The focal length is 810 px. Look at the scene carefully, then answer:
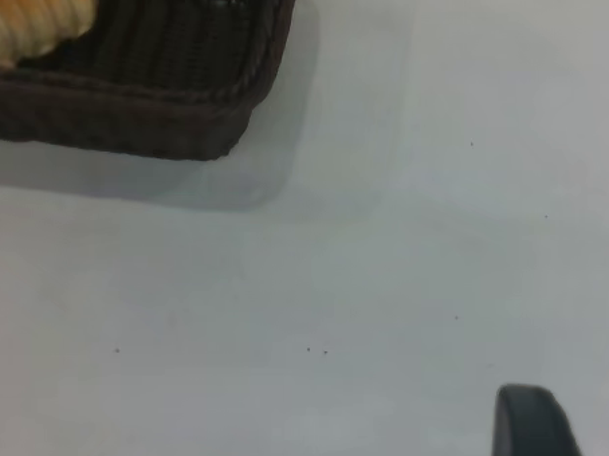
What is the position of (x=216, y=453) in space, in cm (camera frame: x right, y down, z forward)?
(-4.6, 11.8, 42.7)

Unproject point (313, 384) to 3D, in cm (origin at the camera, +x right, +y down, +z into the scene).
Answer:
(0.5, 8.6, 44.7)

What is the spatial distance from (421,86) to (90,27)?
22.5 centimetres

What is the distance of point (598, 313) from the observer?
467 mm

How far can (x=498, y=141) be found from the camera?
1.749 feet

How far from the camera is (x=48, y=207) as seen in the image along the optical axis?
510 mm

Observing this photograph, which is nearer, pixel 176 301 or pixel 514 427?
pixel 514 427

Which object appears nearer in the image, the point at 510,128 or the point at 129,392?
the point at 129,392

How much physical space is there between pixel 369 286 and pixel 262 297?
2.49 inches

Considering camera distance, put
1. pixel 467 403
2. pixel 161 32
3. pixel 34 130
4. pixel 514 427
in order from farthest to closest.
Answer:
pixel 161 32
pixel 34 130
pixel 467 403
pixel 514 427

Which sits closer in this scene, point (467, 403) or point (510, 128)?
point (467, 403)

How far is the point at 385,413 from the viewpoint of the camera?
0.437 meters

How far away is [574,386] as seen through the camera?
44.4 centimetres

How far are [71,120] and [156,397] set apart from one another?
0.164 metres

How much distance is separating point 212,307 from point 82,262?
84mm

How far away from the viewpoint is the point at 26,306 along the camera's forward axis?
474 millimetres

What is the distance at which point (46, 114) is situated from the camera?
1.536ft

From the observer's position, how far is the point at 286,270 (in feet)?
1.590

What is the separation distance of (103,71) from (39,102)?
0.392 ft

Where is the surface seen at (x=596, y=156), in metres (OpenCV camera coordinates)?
(0.189, -0.046, 0.526)

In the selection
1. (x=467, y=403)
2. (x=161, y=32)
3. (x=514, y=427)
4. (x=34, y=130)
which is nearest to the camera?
(x=514, y=427)

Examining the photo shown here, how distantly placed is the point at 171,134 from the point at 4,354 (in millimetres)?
153

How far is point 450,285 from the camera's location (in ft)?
1.568
